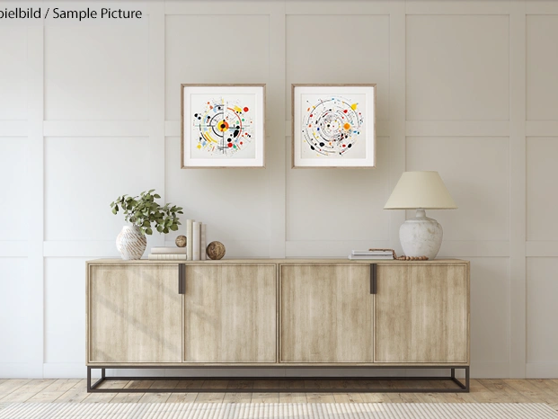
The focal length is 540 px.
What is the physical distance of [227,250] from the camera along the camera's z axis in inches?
140

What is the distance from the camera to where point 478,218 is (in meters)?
3.58

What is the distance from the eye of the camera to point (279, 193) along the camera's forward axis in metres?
3.56

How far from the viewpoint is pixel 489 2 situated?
3.59m

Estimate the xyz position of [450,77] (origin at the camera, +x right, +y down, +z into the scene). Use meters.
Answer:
(1.14, -0.87, 3.58)

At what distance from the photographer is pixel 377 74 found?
11.7 feet

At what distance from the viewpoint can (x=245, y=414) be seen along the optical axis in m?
2.84

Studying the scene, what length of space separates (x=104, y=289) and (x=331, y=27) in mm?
2203

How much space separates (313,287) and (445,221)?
106cm

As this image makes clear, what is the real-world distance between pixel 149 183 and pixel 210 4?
1259mm

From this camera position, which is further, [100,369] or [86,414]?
[100,369]

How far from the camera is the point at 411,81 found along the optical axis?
11.7 feet

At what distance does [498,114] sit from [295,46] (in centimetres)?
142

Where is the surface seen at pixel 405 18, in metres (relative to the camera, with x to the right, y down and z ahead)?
(0.84, -1.27, 3.58)

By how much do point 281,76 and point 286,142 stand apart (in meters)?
0.43

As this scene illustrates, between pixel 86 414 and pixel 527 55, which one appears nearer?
pixel 86 414

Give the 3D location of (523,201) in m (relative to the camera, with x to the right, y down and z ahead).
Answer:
(1.61, -0.05, 3.56)

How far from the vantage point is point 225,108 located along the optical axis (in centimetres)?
343

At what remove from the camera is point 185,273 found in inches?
124

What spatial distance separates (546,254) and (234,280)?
6.80 ft

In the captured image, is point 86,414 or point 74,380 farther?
point 74,380
